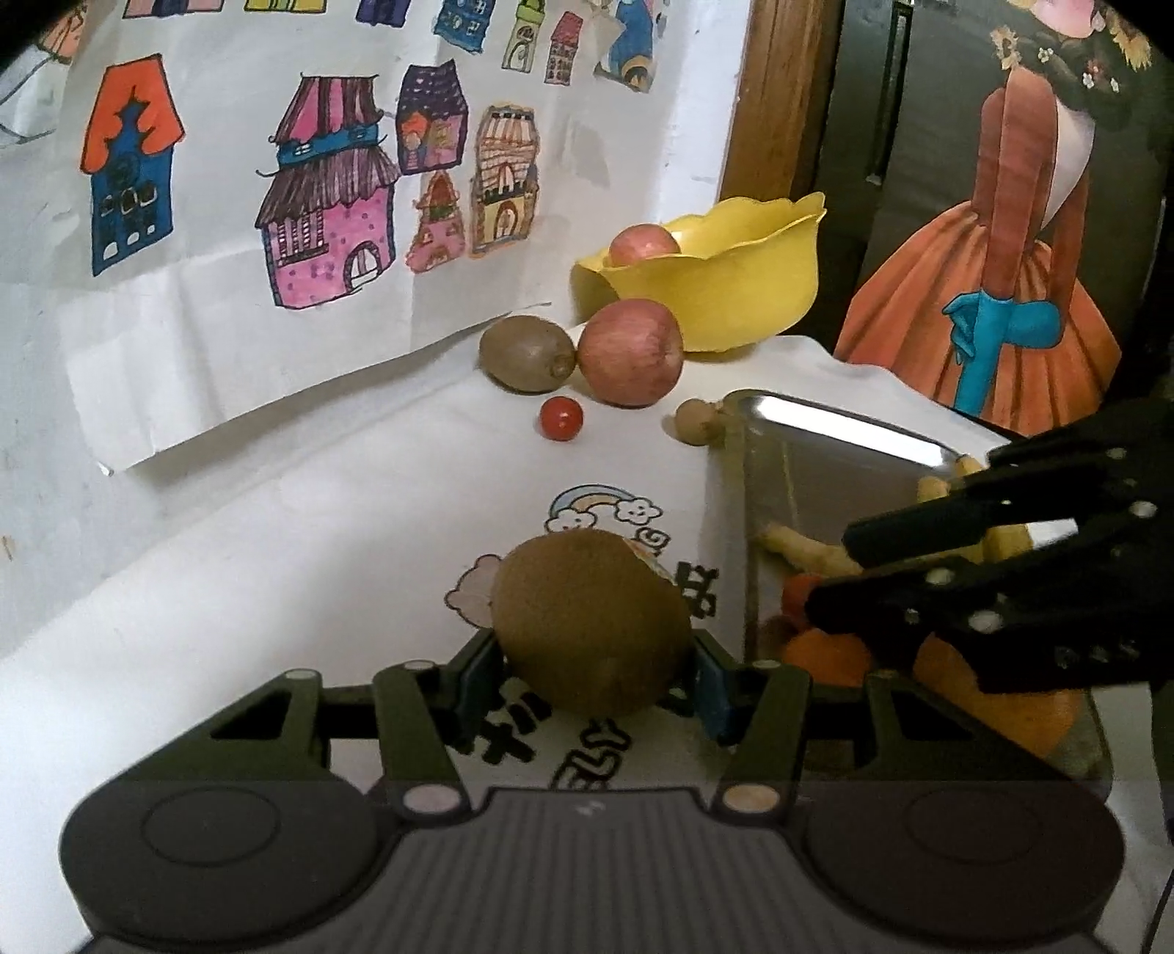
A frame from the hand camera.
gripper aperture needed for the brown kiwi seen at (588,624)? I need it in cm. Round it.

6 cm

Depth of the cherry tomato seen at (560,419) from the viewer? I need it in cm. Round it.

29 cm

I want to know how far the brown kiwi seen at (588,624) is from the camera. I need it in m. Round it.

0.13 m

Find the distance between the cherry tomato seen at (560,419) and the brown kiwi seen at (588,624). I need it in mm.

179 mm

